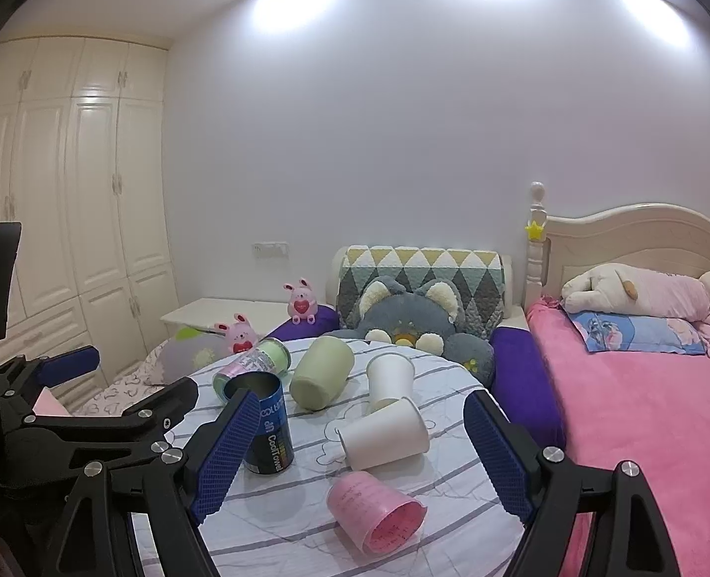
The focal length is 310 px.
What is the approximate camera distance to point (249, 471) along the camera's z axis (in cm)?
29.3

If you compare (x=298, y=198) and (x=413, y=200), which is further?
(x=298, y=198)

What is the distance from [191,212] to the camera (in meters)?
1.71

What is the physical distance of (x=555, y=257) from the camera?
1053 millimetres

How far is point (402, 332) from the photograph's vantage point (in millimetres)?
999

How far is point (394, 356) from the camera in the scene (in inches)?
16.44

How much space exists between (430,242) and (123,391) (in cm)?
157.2

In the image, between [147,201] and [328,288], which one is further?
[147,201]

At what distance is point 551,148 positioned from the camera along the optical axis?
3.099ft

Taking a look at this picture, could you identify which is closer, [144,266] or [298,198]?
[298,198]

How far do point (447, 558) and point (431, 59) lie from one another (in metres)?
1.49

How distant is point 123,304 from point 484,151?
2.15m

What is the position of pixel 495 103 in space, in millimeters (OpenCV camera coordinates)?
(554, -759, 976)

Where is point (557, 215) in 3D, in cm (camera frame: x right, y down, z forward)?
(81.2, -31.2, 101.9)

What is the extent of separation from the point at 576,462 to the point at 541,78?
1.34m

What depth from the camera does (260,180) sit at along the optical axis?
1.47m

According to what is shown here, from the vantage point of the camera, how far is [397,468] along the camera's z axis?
0.958 feet
